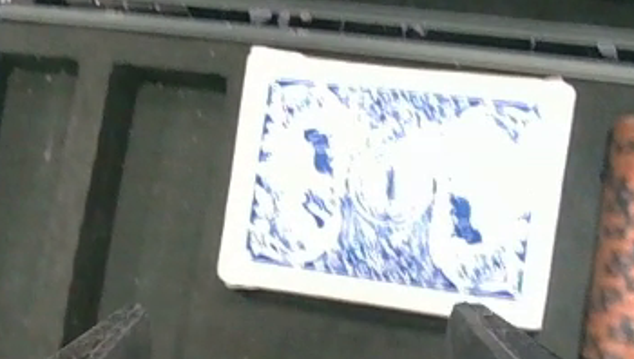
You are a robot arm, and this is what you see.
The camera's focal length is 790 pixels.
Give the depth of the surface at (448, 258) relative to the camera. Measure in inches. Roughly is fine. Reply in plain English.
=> Seen from the camera, the surface at (448, 258) lies at a depth of 8 in.
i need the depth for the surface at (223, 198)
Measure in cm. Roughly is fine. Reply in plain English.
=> Seen from the camera, the surface at (223, 198) lies at a depth of 24 cm.
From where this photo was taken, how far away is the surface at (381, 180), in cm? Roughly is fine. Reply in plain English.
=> The camera sees the surface at (381, 180) at a depth of 22 cm.
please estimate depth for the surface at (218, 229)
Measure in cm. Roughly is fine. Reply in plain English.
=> The camera is separated from the surface at (218, 229) by 24 cm.
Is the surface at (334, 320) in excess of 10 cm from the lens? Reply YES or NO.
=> YES
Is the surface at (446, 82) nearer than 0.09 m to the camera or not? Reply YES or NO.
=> NO
